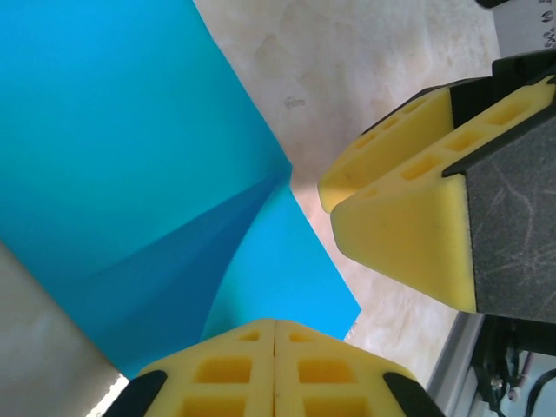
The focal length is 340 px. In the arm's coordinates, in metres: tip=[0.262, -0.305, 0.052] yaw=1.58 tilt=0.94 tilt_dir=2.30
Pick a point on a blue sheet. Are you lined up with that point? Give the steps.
Blue sheet: pixel (143, 164)
Spot straight below the gripper: (198, 316)
Gap right in the picture ~ -0.023 m
Gap up in the picture ~ 0.050 m
Picture right, in the arm's axes = (cos(yaw), sin(yaw)) = (cos(1.58), sin(1.58)) = (-0.009, 1.000)
Picture up, in the arm's axes = (-sin(yaw), cos(yaw)) = (-1.000, -0.009)
Move = gap right * picture right + gap up * picture up = -0.023 * (-0.009, 1.000) + 0.050 * (-1.000, -0.009) = (-0.050, -0.023) m
New position = tip + move = (0.262, -0.305) + (-0.050, -0.023) = (0.212, -0.328) m
Length of the move = sqrt((-0.050)**2 + (-0.023)**2) = 0.055 m
Lined up (within 0.02 m)? 0.055 >= 0.02, so no
